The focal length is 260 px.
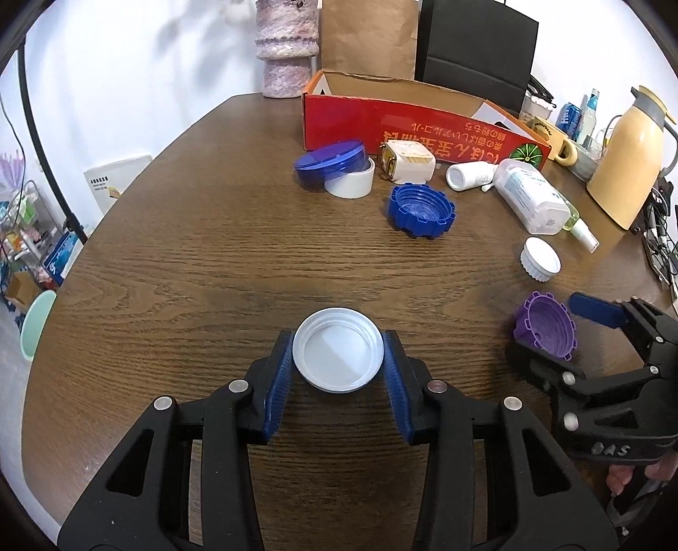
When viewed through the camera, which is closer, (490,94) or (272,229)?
(272,229)

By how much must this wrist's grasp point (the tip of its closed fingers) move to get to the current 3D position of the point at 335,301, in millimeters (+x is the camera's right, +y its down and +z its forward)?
(-1, -16, 24)

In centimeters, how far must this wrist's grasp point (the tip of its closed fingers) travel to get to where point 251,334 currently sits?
4.8

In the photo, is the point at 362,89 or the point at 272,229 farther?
the point at 362,89

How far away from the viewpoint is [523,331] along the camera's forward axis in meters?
0.13

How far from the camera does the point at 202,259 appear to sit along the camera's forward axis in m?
0.17

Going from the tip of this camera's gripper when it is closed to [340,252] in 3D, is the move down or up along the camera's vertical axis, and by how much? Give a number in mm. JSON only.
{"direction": "up", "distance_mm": 46}

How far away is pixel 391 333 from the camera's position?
0.11 meters

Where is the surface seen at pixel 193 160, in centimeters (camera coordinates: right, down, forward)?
(-17.7, -13.4, 26.8)

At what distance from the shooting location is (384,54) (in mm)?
394

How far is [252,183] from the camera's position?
0.763ft

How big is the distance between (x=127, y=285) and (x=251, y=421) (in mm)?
164

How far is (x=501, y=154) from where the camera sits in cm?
25.5

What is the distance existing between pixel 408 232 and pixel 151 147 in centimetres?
83.8

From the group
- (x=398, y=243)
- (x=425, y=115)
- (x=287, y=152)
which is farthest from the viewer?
(x=287, y=152)

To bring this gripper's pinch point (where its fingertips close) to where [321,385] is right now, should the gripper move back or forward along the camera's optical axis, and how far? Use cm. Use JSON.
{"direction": "back", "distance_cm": 3.0}

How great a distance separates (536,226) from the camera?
204mm

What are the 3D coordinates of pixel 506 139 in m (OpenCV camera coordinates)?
(0.203, -0.156, 0.237)

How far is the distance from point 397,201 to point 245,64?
0.58m

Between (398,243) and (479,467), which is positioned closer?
(479,467)

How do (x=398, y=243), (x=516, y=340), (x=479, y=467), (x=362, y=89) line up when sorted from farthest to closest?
(x=362, y=89), (x=398, y=243), (x=516, y=340), (x=479, y=467)

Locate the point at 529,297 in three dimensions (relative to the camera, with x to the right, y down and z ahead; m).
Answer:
(0.129, 0.019, 0.139)

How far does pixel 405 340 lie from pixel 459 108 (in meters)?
0.48

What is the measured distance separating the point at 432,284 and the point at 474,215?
0.348 ft

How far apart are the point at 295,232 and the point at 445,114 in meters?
0.20

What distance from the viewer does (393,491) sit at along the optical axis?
88 millimetres

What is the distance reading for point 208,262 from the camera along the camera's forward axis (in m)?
0.17
